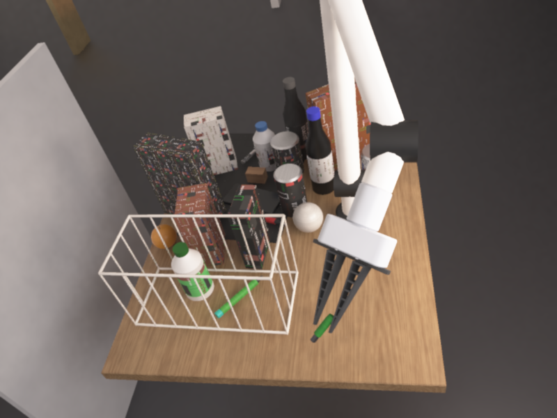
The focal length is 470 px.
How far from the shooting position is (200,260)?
96.5cm

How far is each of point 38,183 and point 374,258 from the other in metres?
0.93

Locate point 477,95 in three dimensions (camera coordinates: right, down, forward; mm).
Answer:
(1043, -595, 2461)

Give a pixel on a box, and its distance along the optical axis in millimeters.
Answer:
(249, 226), 957 millimeters

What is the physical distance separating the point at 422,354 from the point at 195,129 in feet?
2.47

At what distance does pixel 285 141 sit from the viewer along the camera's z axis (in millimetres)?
1183

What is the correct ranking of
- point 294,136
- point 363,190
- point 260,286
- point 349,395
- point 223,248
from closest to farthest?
point 363,190
point 260,286
point 223,248
point 294,136
point 349,395

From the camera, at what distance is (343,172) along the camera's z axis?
98.0 centimetres

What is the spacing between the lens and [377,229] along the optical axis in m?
0.67

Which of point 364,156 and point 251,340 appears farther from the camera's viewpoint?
point 364,156

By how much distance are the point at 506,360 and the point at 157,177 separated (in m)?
1.19

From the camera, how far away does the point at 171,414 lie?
1.53 metres

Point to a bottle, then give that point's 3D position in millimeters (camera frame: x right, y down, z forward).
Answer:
(319, 154), at (95, -127, 1093)

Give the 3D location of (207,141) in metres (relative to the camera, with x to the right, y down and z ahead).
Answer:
(-0.186, -0.178, 1.236)

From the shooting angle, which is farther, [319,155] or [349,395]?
[349,395]

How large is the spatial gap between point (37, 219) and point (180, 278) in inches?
18.68

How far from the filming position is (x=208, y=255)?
102.8 cm

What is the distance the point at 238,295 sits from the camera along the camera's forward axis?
3.251ft

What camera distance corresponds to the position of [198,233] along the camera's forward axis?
1.00 meters
